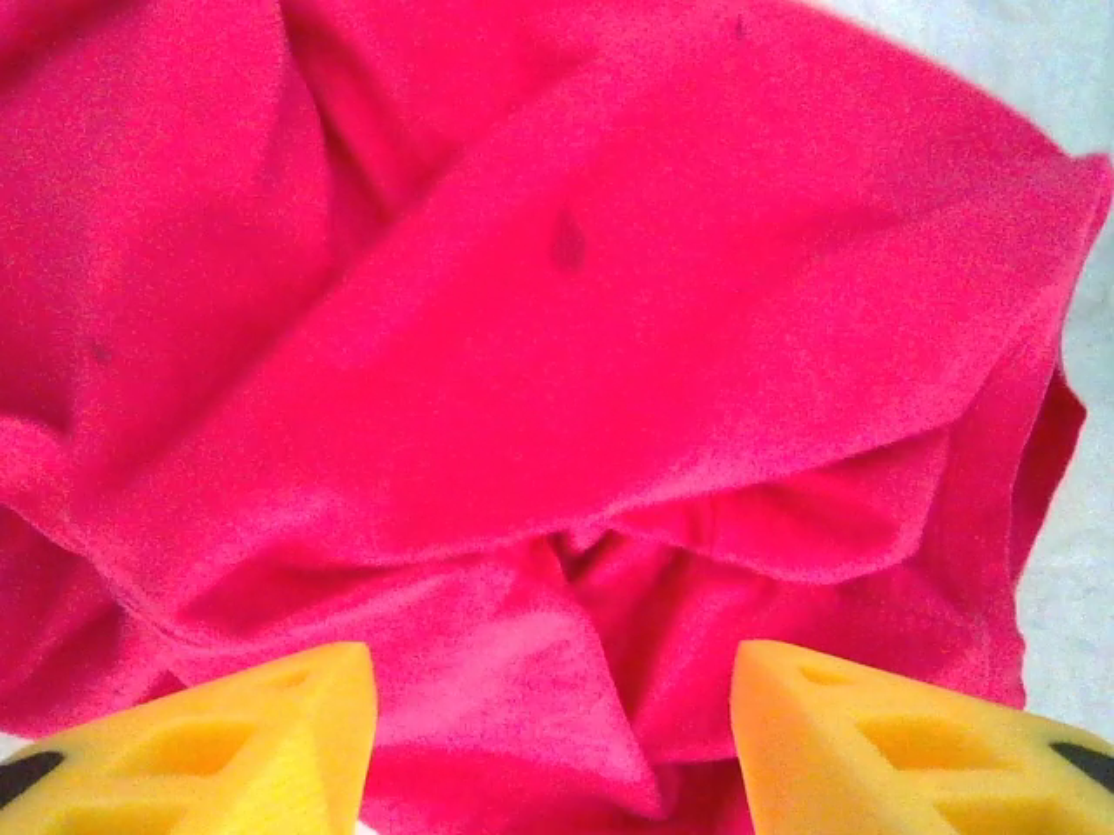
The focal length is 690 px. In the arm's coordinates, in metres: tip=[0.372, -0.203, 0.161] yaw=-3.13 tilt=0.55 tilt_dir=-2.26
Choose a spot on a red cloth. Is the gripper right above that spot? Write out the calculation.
Red cloth: pixel (554, 348)
Going straight down, the gripper lands at: (436, 558)
Gap right in the picture ~ 0.038 m
Gap up in the picture ~ 0.051 m
Picture right, in the arm's axes = (cos(yaw), sin(yaw)) = (cos(-3.13), sin(-3.13)) = (-1.000, -0.012)
Picture up, in the arm's axes = (-sin(yaw), cos(yaw)) = (0.012, -1.000)
Move = gap right * picture right + gap up * picture up = 0.038 * (-1.000, -0.012) + 0.051 * (0.012, -1.000) = (-0.037, -0.051) m
Goal = tip + move = (0.372, -0.203) + (-0.037, -0.051) = (0.335, -0.254) m
Distance to move = sqrt((-0.037)**2 + (-0.051)**2) = 0.063 m
Lined up (within 0.02 m)? 0.063 >= 0.02, so no
